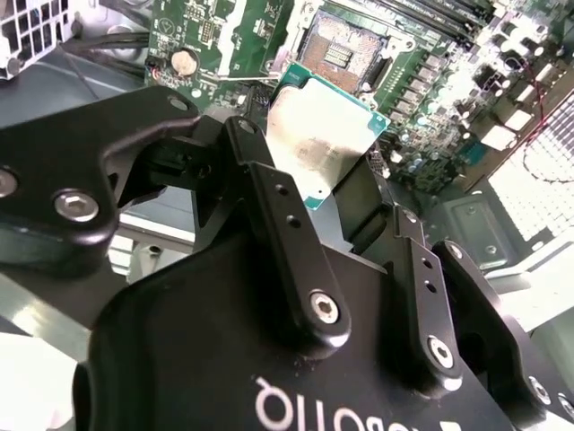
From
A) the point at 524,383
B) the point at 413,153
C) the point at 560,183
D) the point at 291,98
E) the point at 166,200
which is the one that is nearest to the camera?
the point at 524,383

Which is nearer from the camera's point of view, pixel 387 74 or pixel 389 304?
pixel 389 304

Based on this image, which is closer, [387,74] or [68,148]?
[68,148]

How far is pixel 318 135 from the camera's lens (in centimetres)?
15.2

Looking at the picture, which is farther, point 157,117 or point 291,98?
point 291,98

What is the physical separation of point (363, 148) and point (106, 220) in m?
0.12

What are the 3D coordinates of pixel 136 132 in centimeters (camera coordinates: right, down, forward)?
(-3.6, -2.0, 8.7)

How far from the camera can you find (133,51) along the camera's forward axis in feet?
0.99

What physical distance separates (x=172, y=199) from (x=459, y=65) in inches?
9.66

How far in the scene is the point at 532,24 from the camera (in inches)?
10.25

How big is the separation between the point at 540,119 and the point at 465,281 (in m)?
0.24

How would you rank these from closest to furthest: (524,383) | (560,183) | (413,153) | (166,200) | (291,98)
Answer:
(524,383) → (291,98) → (166,200) → (560,183) → (413,153)

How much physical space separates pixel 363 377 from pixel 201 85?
0.29 meters

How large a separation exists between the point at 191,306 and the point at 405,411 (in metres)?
0.05

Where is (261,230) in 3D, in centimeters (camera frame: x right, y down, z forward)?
(-0.5, 0.4, 8.0)

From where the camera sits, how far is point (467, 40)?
0.26 meters

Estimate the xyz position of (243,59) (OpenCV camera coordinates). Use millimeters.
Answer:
(-34, -125, 287)

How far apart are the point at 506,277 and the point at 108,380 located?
27.7cm

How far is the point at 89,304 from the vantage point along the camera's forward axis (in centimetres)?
6.4

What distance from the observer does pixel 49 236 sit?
0.191 feet

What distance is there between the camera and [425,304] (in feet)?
0.28

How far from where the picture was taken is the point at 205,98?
31.1 cm

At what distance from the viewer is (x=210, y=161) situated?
112mm
